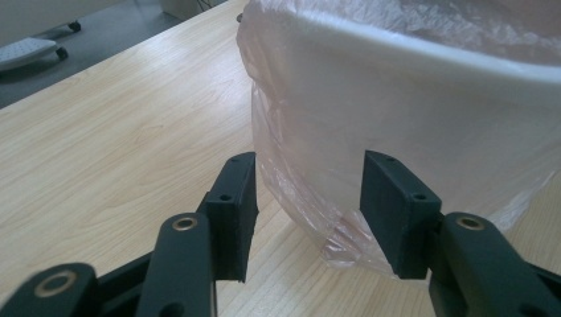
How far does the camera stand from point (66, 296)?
50 millimetres

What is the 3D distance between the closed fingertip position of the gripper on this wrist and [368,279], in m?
0.114

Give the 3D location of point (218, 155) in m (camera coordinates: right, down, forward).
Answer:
(-0.056, -0.002, 0.265)

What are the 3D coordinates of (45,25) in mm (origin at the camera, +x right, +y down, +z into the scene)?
(-966, -546, 1172)

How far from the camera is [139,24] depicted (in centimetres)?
186.1

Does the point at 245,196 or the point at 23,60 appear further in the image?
the point at 23,60

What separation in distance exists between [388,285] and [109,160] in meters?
0.261

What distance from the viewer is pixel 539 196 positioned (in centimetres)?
21.4

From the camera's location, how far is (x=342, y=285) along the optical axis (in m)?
0.185

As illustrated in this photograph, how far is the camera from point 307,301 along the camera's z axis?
0.590 feet

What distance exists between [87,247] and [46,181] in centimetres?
9.5

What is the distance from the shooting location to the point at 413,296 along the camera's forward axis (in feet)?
0.582

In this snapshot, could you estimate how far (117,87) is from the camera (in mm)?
350

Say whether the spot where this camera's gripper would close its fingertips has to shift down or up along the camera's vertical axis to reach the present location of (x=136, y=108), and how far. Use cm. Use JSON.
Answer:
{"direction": "up", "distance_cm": 6.2}

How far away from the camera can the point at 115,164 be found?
0.268 meters

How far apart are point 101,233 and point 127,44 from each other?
5.939 ft

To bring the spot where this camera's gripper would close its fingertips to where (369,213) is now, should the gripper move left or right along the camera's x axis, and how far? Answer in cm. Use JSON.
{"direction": "right", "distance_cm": 2.0}

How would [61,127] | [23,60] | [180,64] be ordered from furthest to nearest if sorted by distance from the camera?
[23,60] → [180,64] → [61,127]

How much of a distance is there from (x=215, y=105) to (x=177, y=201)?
123 millimetres

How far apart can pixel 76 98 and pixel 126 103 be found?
7.1cm

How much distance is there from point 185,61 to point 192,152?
0.551ft

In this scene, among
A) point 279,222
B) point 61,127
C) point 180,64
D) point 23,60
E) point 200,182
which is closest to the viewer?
point 279,222

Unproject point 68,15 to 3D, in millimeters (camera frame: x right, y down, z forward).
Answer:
(-905, -611, 1213)

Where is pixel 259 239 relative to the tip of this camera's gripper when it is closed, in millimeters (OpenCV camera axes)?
(-25, 53, 96)

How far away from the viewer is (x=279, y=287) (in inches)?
7.36

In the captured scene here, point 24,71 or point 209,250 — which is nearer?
point 209,250

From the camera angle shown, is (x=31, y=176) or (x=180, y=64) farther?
(x=180, y=64)
